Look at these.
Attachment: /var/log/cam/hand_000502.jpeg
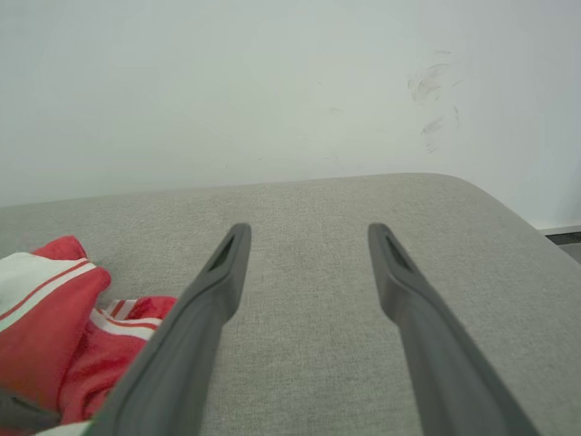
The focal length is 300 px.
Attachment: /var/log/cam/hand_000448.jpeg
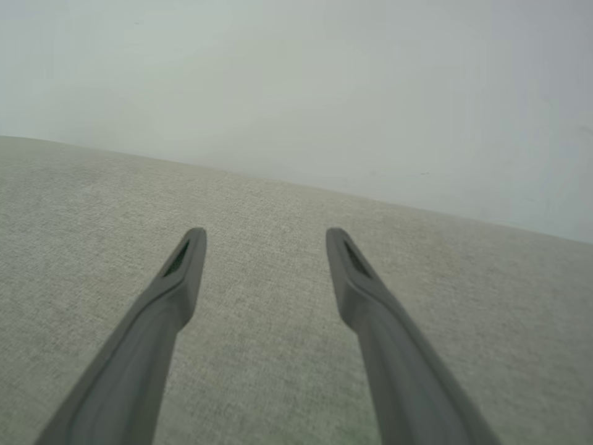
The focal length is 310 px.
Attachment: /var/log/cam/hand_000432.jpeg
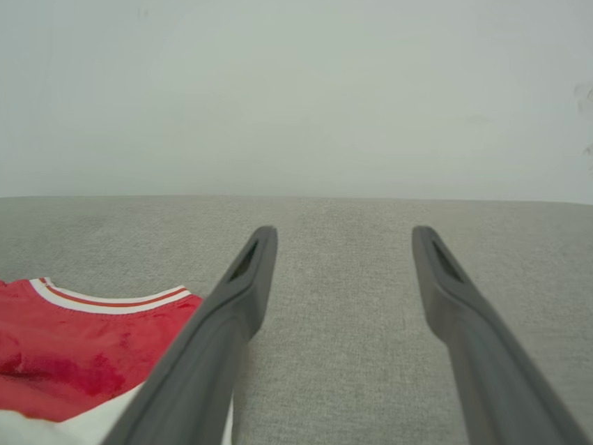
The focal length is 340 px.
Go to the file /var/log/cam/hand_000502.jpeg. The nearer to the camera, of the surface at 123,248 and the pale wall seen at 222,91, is the surface at 123,248.
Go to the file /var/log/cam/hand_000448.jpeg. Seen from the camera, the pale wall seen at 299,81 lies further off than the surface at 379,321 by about thirty-six centimetres.
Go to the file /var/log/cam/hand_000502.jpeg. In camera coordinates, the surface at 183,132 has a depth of fifty-nine centimetres.
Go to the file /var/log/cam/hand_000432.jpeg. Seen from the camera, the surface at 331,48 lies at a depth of fifty-two centimetres.
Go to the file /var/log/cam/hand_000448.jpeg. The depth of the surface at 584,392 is fourteen centimetres.
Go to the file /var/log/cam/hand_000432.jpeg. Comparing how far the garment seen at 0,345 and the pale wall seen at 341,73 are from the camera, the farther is the pale wall.
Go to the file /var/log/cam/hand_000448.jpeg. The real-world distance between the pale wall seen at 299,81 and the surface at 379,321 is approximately forty-three centimetres.
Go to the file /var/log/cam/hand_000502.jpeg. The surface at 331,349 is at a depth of twenty-two centimetres.
